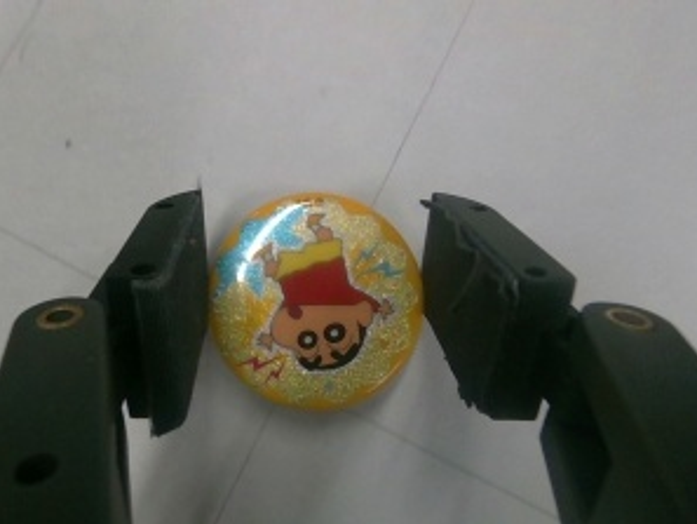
**How wide does the hand have to open to take the round badge at pixel x=317, y=292, in cm?**
Approx. 3.9 centimetres

**Estimate depth: the round badge at pixel x=317, y=292. (in cm)**
Approx. 9.4 centimetres

